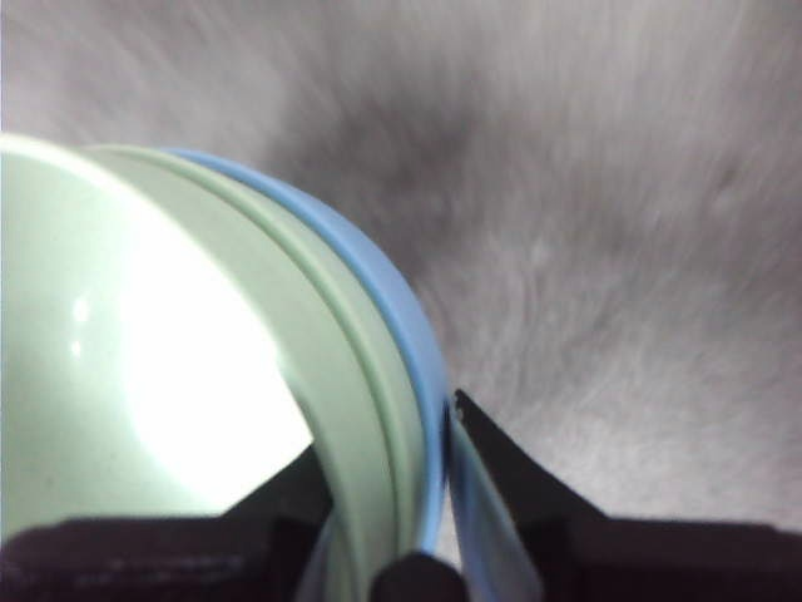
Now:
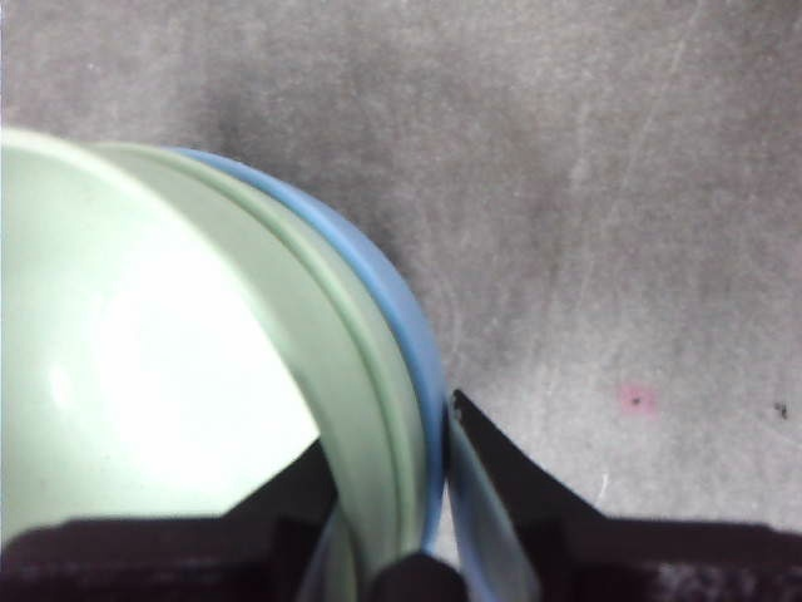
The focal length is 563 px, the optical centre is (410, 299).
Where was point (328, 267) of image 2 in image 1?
moved
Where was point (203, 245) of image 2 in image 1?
moved
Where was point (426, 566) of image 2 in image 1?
on the gripper
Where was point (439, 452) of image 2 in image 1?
moved
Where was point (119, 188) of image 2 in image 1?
moved
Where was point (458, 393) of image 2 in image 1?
on the gripper
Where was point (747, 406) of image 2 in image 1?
out of view
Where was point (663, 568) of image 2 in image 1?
on the gripper
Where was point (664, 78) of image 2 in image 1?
out of view
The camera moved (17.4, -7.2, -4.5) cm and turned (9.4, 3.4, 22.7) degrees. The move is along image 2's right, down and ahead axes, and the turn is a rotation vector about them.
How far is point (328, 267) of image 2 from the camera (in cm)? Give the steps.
In image 1: it moved, so can't triangulate
Depth ≈ 10.1 cm
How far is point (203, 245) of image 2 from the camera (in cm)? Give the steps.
In image 1: it moved, so can't triangulate
Depth ≈ 8.3 cm
